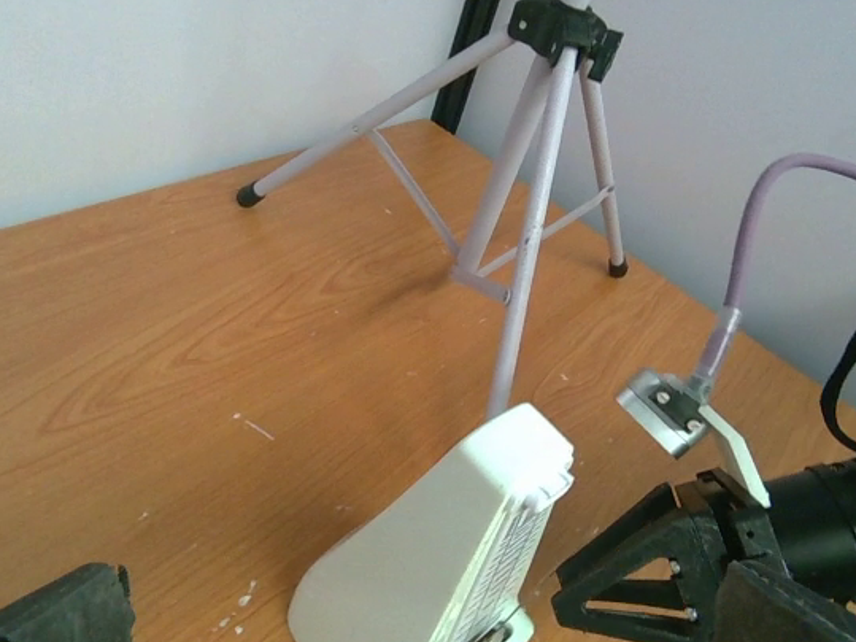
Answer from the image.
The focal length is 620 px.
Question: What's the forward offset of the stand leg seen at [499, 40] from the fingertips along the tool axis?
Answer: 38.5 centimetres.

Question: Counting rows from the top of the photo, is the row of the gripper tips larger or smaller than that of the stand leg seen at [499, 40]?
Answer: Larger.

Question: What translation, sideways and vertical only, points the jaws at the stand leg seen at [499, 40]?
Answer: Right: 5.2 centimetres, up: 10.1 centimetres.

